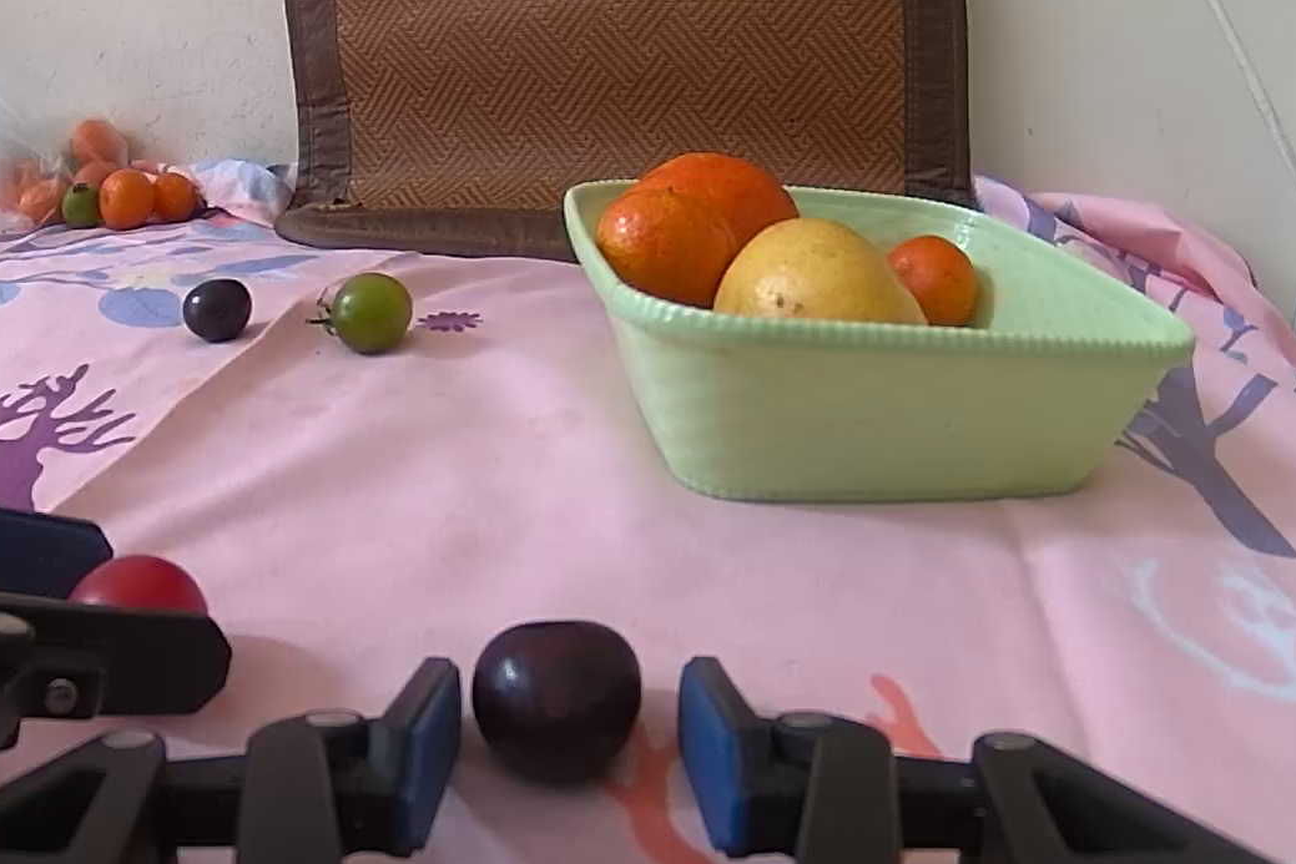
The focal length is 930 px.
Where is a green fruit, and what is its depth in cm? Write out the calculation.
Position in the image: (367, 309)
Edge pixels: (343, 342), (399, 281)
Size in the image = sqrt((399 - 343)^2 + (342 - 281)^2) = 83 px
Actual size: about 2.9 cm
Depth = focal length * actual size / size in the image = 930 * 2.9 / 83 = 32.5 cm
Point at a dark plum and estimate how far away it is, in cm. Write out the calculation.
Position in the image: (554, 686)
Edge pixels: (472, 703), (640, 703)
Size in the image = 640 - 472 = 168 px
Actual size: about 2.8 cm
Depth = focal length * actual size / size in the image = 930 * 2.8 / 168 = 15.5 cm
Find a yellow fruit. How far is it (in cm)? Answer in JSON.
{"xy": [810, 264], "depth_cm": 22.2}
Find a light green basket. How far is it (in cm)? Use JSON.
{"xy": [1010, 405], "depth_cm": 21.4}
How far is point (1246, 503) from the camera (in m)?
0.239
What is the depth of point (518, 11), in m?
0.474
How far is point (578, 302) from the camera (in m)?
0.373
